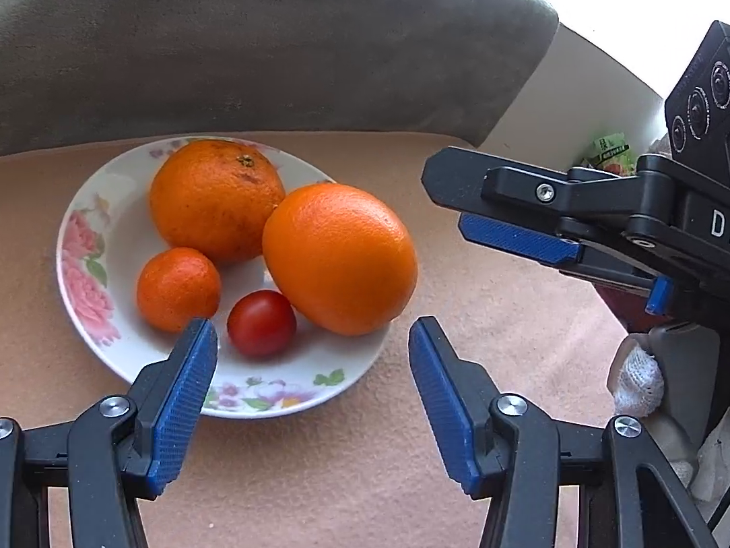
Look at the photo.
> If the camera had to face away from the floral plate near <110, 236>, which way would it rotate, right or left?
right
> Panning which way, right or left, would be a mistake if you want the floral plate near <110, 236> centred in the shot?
right
